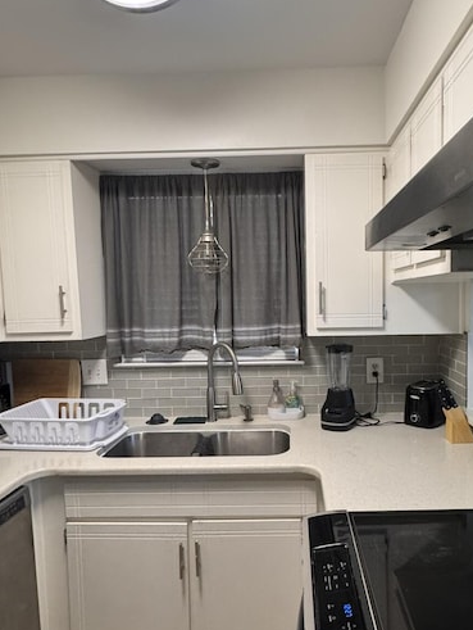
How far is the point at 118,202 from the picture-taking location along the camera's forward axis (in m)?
2.46

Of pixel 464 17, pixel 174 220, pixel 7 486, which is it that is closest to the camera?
pixel 464 17

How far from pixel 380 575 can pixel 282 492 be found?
0.78m

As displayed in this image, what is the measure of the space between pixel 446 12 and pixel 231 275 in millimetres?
1477

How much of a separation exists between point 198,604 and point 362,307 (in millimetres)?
1371

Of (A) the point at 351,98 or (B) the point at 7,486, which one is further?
(A) the point at 351,98

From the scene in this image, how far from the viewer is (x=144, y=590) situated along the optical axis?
5.97ft

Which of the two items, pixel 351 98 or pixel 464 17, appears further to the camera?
pixel 351 98

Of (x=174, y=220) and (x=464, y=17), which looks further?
(x=174, y=220)

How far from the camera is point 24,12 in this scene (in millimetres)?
1662

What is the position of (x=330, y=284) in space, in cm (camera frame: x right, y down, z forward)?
(42, -13, 202)

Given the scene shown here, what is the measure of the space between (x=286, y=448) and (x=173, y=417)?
0.63m

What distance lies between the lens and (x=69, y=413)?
228 centimetres

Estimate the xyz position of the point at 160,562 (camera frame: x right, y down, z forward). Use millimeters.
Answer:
(-282, 963, 1809)

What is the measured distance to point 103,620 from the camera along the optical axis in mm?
1841

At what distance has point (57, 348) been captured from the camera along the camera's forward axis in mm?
2471

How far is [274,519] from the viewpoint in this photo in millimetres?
1762

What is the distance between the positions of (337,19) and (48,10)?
97cm

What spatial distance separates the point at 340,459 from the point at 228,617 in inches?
30.1

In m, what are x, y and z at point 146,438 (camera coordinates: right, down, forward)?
(-0.42, 0.60, 2.27)

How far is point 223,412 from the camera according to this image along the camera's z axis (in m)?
2.36

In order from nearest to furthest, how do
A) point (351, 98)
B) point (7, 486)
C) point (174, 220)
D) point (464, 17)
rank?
1. point (464, 17)
2. point (7, 486)
3. point (351, 98)
4. point (174, 220)

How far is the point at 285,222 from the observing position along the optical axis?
7.83 feet
